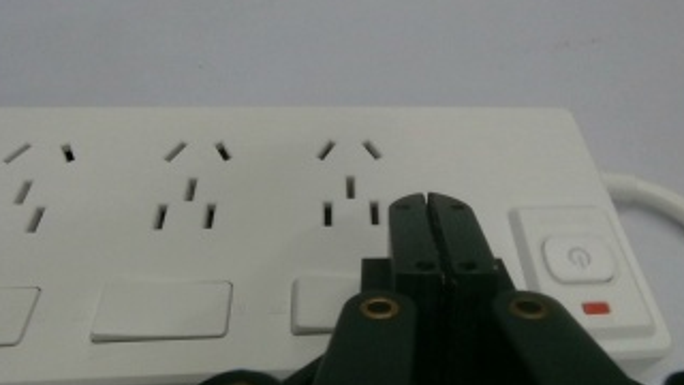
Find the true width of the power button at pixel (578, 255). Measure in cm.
1.8 centimetres.
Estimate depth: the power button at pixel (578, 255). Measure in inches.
4.8 inches.
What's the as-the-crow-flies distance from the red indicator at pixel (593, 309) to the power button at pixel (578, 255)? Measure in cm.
1.5 centimetres.
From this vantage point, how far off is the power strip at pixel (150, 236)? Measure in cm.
11.8 centimetres.
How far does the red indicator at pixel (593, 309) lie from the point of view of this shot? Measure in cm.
11.2 centimetres.
